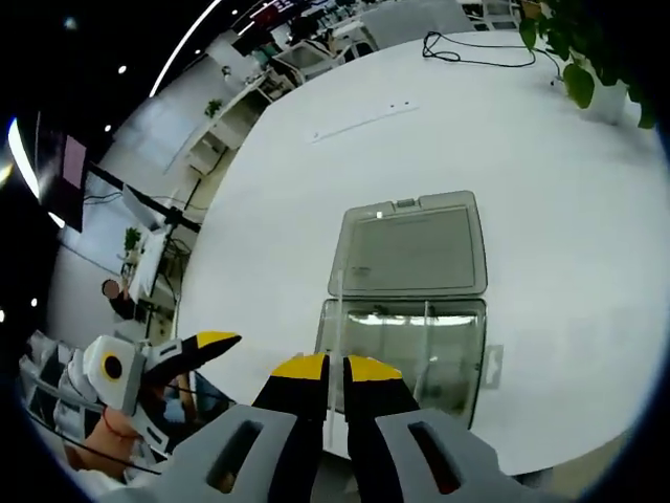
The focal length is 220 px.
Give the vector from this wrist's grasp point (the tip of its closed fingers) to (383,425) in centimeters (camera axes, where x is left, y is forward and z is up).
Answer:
(-1.0, -7.4, 1.1)

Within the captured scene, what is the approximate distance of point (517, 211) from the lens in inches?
7.33

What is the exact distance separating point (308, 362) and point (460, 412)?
0.569 feet

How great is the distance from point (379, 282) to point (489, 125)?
306 millimetres

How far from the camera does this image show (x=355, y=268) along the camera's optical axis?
0.246 m

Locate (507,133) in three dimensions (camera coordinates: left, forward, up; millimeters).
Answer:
(-257, 218, 184)

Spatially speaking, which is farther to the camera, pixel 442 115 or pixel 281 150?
pixel 281 150

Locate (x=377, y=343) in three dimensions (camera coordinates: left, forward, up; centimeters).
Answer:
(-4.5, 22.4, -9.4)

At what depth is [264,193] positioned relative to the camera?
0.494 metres

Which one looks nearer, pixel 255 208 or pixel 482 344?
pixel 482 344

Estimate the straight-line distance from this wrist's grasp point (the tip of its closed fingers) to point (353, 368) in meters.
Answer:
0.039

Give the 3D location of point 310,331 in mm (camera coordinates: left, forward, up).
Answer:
(33, 277, -98)

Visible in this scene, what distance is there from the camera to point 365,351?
8.91 inches

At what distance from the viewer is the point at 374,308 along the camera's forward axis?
22.3 cm

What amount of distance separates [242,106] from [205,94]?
6.447 feet

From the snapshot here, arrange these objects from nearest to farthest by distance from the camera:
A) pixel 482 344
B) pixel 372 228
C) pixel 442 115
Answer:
pixel 482 344 → pixel 372 228 → pixel 442 115

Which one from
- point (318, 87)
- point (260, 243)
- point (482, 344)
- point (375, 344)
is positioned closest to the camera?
point (482, 344)

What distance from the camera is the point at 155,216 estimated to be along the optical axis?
57.8 cm

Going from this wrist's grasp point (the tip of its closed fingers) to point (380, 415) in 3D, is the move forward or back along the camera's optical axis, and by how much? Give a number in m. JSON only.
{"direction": "back", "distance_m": 0.068}

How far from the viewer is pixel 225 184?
0.706m

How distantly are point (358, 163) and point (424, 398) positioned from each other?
354mm

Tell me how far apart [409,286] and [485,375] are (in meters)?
0.111

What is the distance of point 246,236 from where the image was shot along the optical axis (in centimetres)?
46.0

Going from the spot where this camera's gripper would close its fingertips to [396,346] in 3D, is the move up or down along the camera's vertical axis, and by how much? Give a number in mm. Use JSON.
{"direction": "down", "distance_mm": 32}

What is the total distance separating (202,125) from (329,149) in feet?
17.216

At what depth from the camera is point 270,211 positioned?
1.461 feet

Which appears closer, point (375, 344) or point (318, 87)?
point (375, 344)
